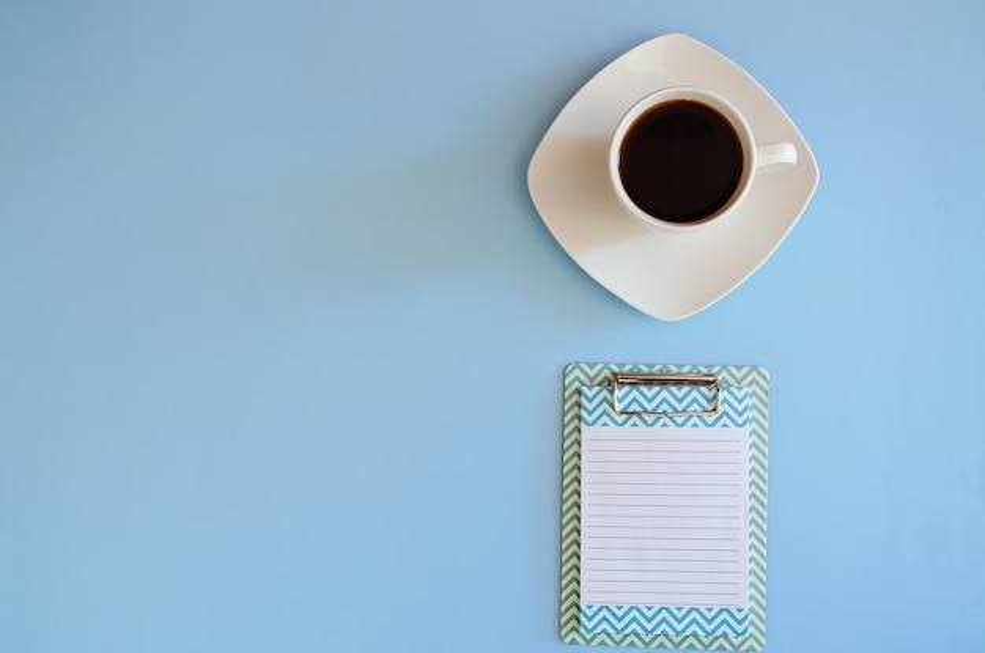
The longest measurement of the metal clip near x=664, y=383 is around 0.06m.
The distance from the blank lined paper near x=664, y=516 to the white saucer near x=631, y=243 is 0.16m.
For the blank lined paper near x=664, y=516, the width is 0.10m.
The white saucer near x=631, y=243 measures 0.14m across.
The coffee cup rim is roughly 0.08m across.
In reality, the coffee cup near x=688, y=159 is 0.08m wide.
